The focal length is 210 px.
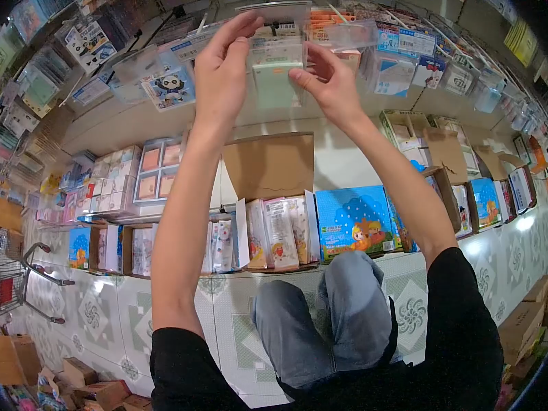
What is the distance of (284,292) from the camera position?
0.561m

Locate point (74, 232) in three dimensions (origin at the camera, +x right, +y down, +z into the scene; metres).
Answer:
(-1.133, 0.153, 0.780)

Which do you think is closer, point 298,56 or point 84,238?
point 298,56

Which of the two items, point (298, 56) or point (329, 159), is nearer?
point (298, 56)

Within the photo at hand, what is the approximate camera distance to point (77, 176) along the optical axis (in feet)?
2.541

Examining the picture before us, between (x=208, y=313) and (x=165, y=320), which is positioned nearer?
(x=165, y=320)

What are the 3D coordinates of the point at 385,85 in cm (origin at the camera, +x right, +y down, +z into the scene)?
(22.4, -23.5, 32.3)

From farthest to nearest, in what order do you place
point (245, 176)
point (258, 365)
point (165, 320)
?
point (258, 365)
point (245, 176)
point (165, 320)

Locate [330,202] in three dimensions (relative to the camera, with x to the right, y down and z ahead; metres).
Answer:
(0.178, -0.010, 0.653)

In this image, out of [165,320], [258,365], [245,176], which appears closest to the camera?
[165,320]

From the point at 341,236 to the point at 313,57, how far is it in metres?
0.509

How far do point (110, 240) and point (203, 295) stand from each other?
19.97 inches

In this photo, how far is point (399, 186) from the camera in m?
0.277

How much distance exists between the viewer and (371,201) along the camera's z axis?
25.43 inches

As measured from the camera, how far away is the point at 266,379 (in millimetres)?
708

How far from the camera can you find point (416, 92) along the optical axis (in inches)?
26.82

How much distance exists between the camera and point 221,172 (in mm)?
786

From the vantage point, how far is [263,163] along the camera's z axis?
1.851ft

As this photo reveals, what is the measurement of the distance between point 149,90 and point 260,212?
482 mm

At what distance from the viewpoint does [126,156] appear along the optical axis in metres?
0.755

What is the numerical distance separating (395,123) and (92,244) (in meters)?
1.546

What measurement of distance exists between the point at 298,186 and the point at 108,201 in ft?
2.520

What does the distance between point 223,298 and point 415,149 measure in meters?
1.023
